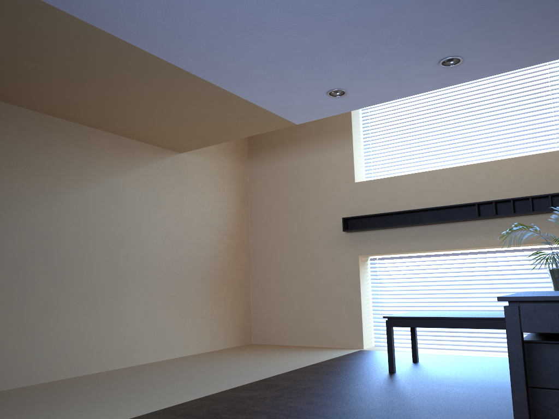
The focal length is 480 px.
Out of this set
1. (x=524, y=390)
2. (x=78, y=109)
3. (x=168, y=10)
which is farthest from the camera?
(x=78, y=109)

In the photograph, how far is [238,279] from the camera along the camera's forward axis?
8.23 m

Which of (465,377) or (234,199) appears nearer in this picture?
(465,377)

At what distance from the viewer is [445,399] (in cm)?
398

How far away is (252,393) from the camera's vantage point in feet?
14.6

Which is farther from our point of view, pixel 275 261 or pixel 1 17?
pixel 275 261

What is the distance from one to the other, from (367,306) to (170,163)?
3.70 meters

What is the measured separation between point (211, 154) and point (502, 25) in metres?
5.00

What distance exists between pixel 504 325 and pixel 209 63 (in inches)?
148

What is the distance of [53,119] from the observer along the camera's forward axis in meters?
5.69

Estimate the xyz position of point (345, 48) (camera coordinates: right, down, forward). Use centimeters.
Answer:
(58, -153, 426)

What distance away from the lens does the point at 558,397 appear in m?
2.17

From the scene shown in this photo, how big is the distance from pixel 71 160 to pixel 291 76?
290 centimetres

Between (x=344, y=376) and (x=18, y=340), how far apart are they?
3.46 meters

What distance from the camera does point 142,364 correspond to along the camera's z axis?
6.36m

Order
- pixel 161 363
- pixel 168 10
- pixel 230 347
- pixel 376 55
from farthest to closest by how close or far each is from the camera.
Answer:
pixel 230 347
pixel 161 363
pixel 376 55
pixel 168 10

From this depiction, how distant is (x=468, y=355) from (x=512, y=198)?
6.84ft

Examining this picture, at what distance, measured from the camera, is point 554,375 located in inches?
86.0

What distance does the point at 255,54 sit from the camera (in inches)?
170

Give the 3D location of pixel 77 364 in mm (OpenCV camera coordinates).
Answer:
(-2350, 1654, 5638)

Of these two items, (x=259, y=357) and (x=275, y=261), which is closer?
(x=259, y=357)

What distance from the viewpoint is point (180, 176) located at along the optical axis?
7.33 m

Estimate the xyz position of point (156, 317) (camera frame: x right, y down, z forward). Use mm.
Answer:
(-1698, 1318, 6674)
